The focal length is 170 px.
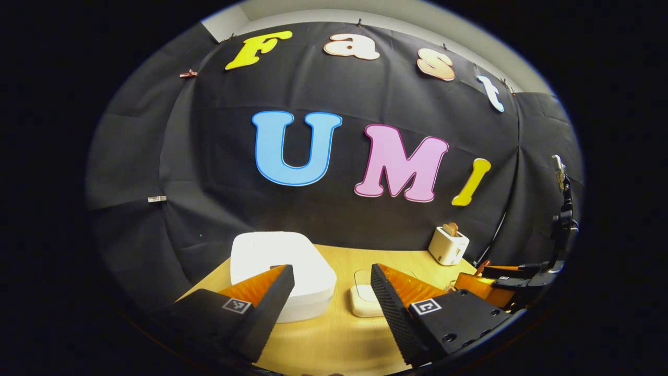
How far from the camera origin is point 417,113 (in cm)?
50.3

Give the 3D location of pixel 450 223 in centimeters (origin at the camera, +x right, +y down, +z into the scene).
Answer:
(57.5, 16.4, 67.6)

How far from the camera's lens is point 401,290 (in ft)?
0.294

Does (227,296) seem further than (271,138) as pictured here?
No

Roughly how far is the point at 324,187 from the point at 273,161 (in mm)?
225

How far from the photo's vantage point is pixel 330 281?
312 mm

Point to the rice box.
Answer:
[365, 300]

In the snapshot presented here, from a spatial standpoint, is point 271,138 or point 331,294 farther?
point 271,138

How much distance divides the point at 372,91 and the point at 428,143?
30.6 cm

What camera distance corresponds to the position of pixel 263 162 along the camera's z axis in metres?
0.590

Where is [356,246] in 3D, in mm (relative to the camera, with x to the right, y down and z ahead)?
(107, 279, 751)

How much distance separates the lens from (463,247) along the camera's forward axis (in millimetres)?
565

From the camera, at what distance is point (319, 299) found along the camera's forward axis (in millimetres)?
285

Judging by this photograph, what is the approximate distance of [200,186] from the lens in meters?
0.608

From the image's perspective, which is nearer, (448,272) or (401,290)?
(401,290)

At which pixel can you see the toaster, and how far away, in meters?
(448, 244), 0.605 meters

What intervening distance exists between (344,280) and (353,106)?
0.714 m

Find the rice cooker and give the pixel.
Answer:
(306,273)

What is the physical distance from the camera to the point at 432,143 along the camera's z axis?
1.767 feet

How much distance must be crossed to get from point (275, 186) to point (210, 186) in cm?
34.5
